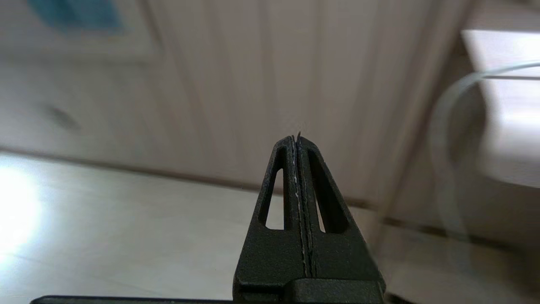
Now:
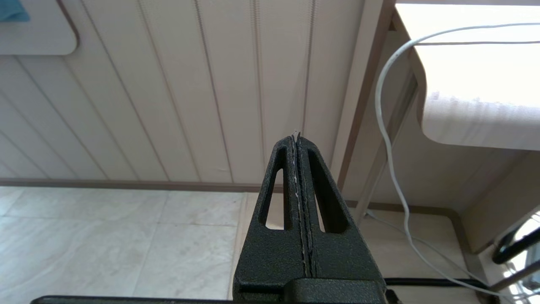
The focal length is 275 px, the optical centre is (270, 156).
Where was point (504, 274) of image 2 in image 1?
out of view
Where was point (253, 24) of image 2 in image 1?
[317, 39]
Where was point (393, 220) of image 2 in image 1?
[444, 246]
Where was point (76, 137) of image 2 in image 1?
[146, 131]
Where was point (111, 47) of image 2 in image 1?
[185, 55]
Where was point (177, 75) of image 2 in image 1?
[240, 83]
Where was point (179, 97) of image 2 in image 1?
[239, 103]
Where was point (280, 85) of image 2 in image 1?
[337, 98]
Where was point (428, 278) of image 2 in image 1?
out of view
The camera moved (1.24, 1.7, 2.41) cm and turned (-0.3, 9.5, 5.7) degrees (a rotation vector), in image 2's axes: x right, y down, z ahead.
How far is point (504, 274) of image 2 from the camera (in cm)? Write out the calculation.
Match in image 1: out of view, so can't triangulate
Depth by eye ≈ 81.4 cm
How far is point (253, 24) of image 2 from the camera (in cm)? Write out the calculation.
Match in image 1: (317, 39)
Lens distortion: small
Corrected for the turn = (317, 39) rotated by (0.3, -9.5, -5.7) degrees = (259, 37)
Shift in y = 37 - 24 = 13 px
Pixels from centre = 37 - 156 = -119 px
Depth = (focal length · move down - pixels from centre · move ahead) / shift = (275 · 1.7 - (-119) · 2.41) / 13 = (467.5 - (-286.79)) / 13 = 754.29 / 13 = 58.0 cm
